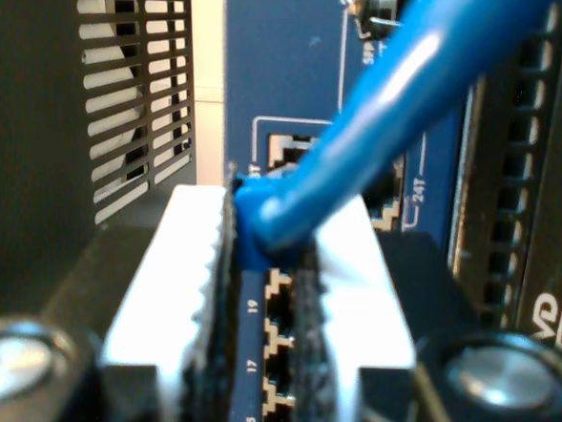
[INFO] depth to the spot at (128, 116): 39.6 centimetres
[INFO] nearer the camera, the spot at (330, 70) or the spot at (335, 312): The spot at (335, 312)
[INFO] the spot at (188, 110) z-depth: 51.0 centimetres
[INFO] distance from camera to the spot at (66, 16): 32.1 centimetres
